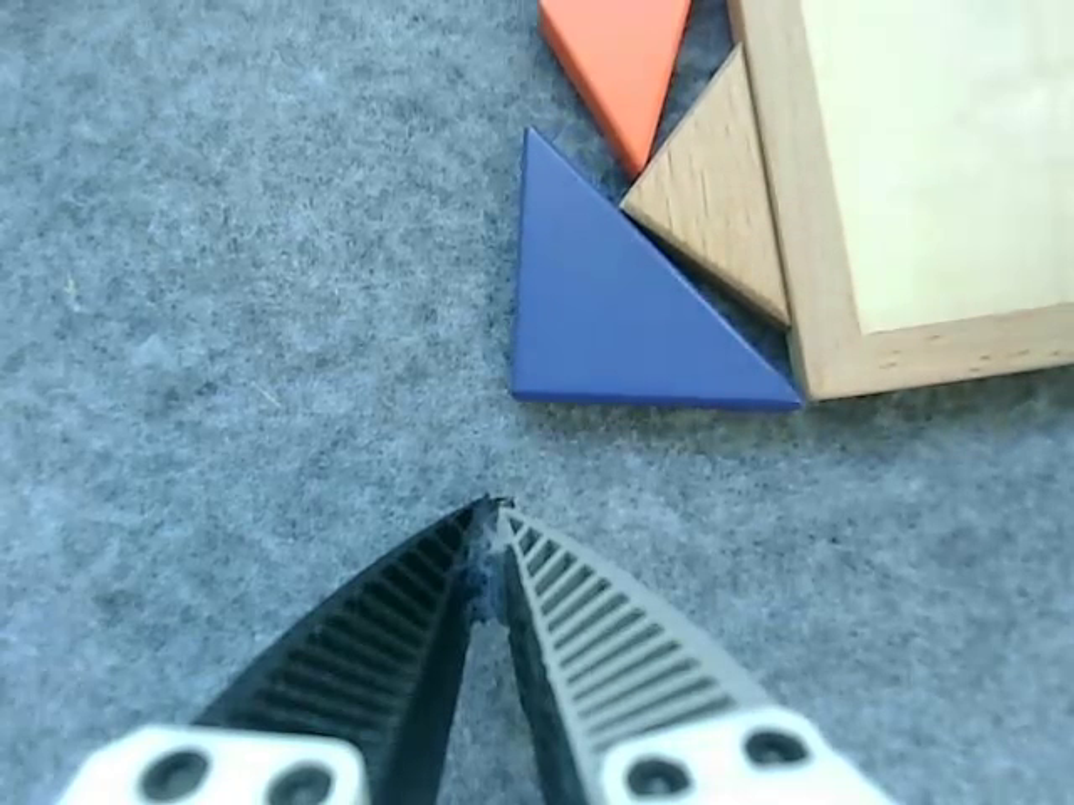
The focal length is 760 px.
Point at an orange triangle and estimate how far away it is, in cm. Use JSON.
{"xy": [618, 59], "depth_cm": 12.2}
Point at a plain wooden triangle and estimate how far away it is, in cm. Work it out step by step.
Pixel: (717, 188)
Endpoints: (623, 208), (765, 183)
Size in pixels = √((765 - 623)² + (208 - 183)²) = 144 px
Real size ≈ 2.3 cm
Depth = focal length × real size / size in pixels = 760 × 2.3 / 144 = 12.1 cm
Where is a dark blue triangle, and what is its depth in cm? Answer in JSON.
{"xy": [611, 297], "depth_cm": 12.0}
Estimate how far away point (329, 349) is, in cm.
13.4
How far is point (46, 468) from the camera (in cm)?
13.9
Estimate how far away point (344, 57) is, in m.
0.136
